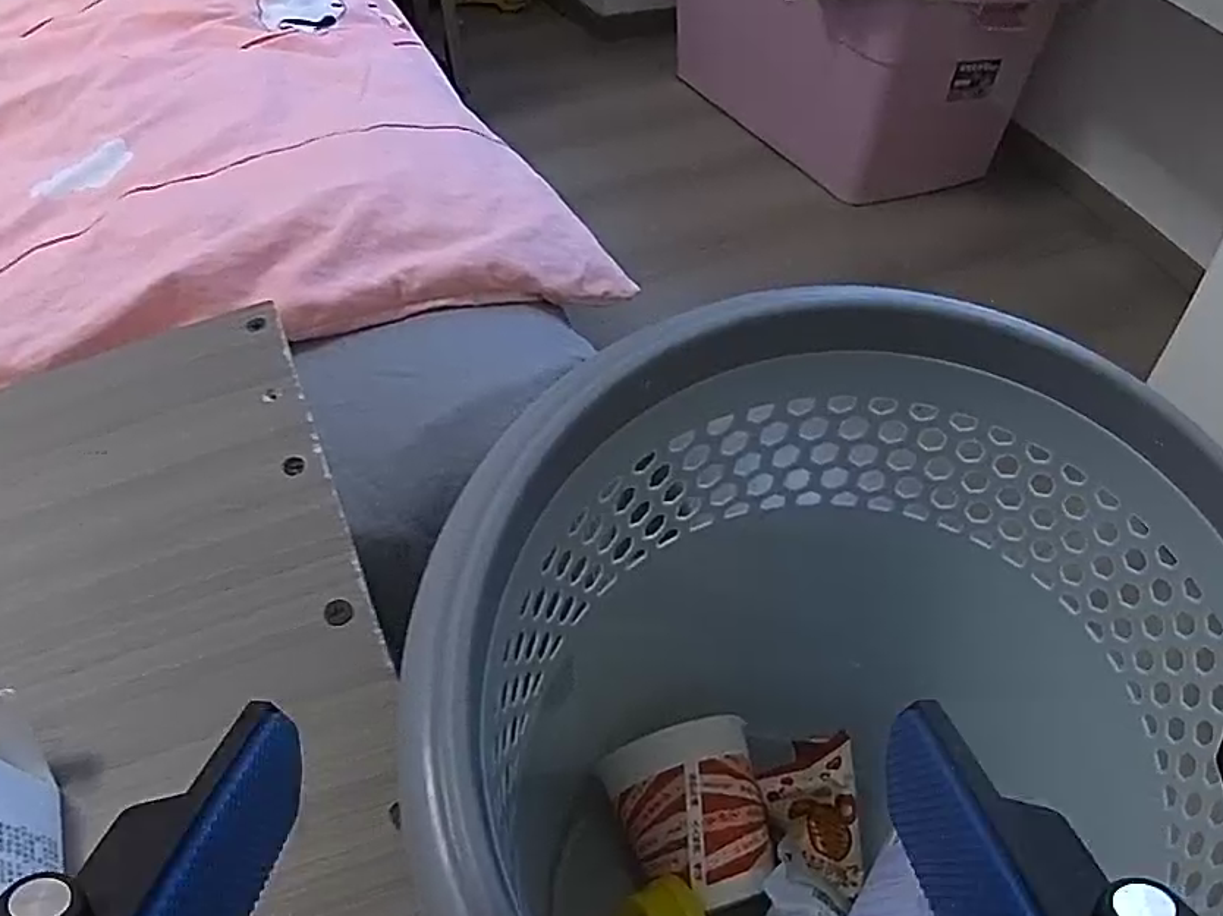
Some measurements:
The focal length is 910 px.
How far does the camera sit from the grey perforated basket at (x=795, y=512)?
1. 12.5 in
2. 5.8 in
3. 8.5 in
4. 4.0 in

1.

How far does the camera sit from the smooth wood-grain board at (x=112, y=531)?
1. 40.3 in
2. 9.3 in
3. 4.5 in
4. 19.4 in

2.

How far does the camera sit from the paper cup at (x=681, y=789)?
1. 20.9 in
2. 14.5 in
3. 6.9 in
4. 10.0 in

2.

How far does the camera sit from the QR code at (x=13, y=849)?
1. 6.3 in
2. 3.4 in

1.

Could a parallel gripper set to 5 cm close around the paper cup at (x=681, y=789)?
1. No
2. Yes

1.

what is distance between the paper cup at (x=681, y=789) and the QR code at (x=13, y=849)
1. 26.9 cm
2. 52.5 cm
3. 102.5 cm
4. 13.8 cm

1.

